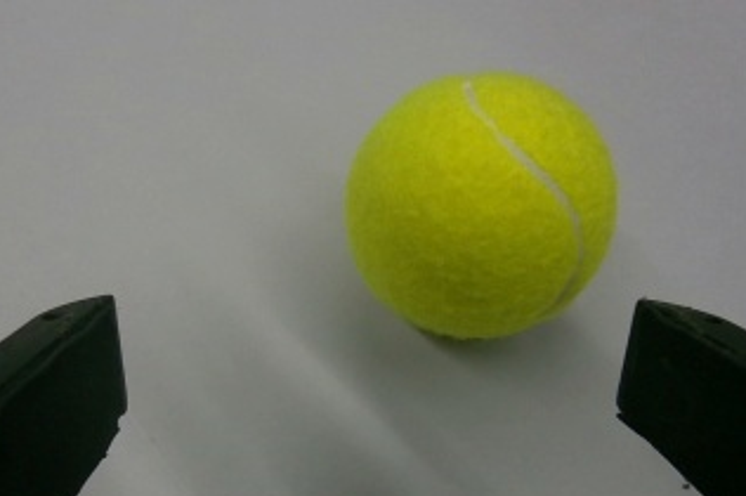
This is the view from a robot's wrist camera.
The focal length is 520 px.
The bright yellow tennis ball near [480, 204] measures 6.0 centimeters across.
